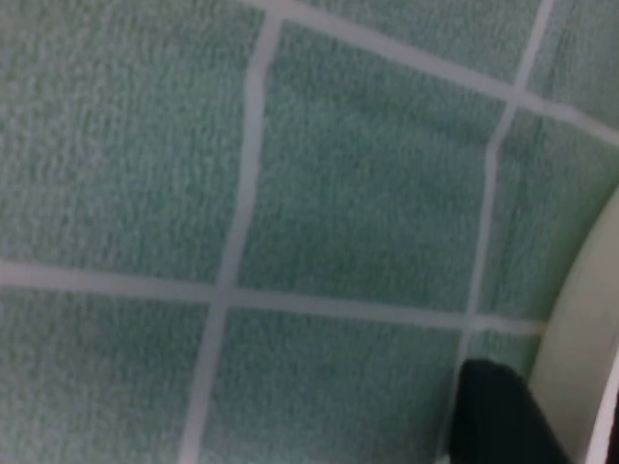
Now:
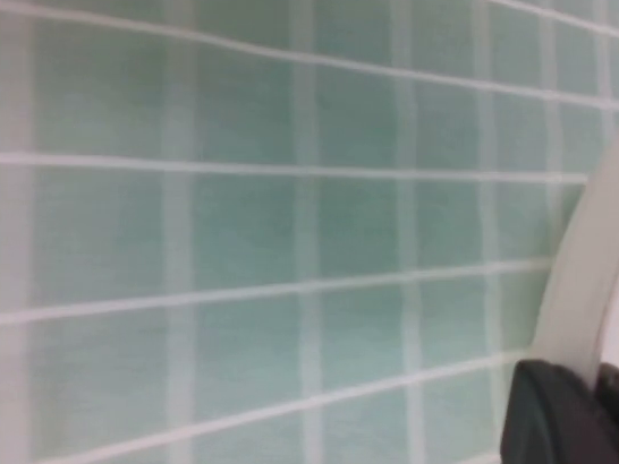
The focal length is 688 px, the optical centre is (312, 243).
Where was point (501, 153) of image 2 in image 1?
out of view
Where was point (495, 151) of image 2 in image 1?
out of view
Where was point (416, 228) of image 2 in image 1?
out of view
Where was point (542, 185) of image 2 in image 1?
out of view
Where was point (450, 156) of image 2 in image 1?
out of view
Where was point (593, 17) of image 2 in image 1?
out of view
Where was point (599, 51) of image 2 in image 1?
out of view
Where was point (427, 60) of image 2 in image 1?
out of view
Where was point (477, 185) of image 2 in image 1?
out of view
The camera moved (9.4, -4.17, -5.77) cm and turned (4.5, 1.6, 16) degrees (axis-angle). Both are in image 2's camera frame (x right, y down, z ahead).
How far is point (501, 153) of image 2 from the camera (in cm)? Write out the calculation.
Match in image 1: out of view, so can't triangulate
Estimated depth: about 34.1 cm
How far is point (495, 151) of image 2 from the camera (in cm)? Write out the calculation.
Match in image 1: out of view, so can't triangulate
Estimated depth: about 33.9 cm
